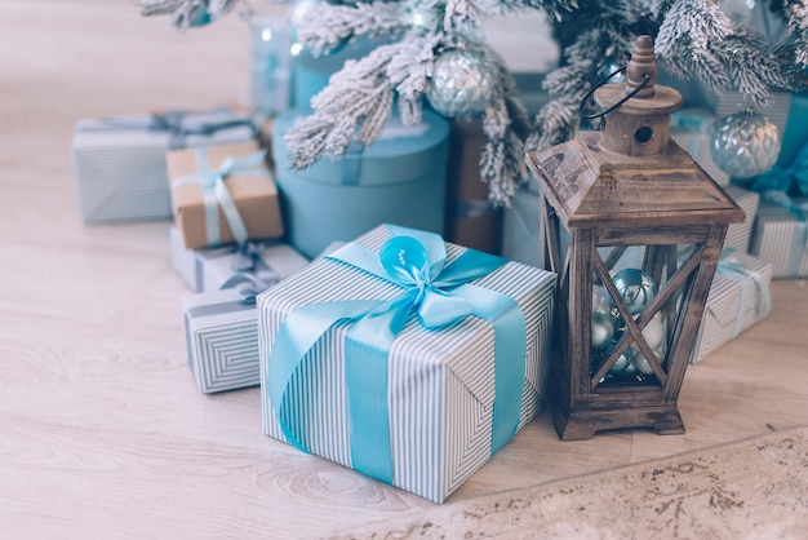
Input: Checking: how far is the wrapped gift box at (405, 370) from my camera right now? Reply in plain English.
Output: In this image, the depth of the wrapped gift box at (405, 370) is roughly 131 centimeters.
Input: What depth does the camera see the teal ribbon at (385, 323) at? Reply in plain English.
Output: The z-distance from the camera to the teal ribbon at (385, 323) is 134 centimeters.
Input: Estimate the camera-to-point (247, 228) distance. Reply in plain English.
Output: The estimated depth of point (247, 228) from the camera is 169 centimeters.
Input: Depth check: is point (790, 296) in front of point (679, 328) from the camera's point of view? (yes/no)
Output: No.
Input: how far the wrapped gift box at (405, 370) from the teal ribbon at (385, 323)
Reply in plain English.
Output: From the wrapped gift box at (405, 370) to the teal ribbon at (385, 323) it is 5 centimeters.
